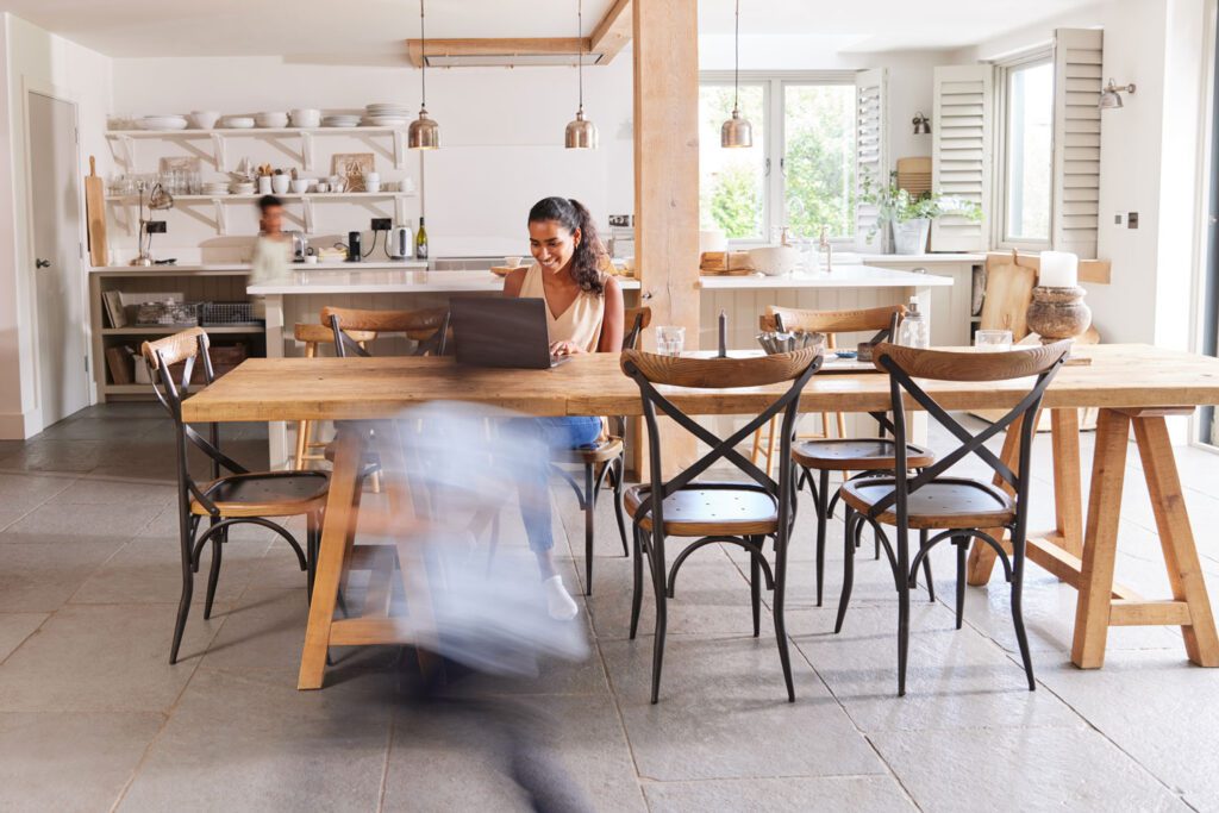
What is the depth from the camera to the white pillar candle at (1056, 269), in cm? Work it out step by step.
Opposite edges: (1038, 269), (1078, 269)
Actual size across the line of sight ≈ 11.6 cm
Size in pixels = 1078 - 1038 = 40 px
Focal length ≈ 1270 px
Distance = focal length * actual size / size in pixels = 1270 * 11.6 / 40 = 368.3 cm
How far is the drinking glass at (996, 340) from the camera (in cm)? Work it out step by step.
Opposite edges: (974, 340), (1013, 340)
Actual size across the line of sight ≈ 11.6 cm
Size in pixels = 1013 - 974 = 39 px
Distance = focal length * actual size / size in pixels = 1270 * 11.6 / 39 = 377.7 cm
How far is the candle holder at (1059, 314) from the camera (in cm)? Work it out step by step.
Opposite edges: (1026, 315), (1091, 315)
Actual size across the line of sight ≈ 19.0 cm
Size in pixels = 1091 - 1026 = 65 px
Distance = focal length * actual size / size in pixels = 1270 * 19.0 / 65 = 371.2 cm
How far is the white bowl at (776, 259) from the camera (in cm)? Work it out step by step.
Opposite edges: (749, 262), (797, 259)
Actual size across the line of sight ≈ 23.0 cm
Size in pixels = sqrt((797 - 749)^2 + (262 - 259)^2) = 48 px
Distance = focal length * actual size / size in pixels = 1270 * 23.0 / 48 = 608.5 cm
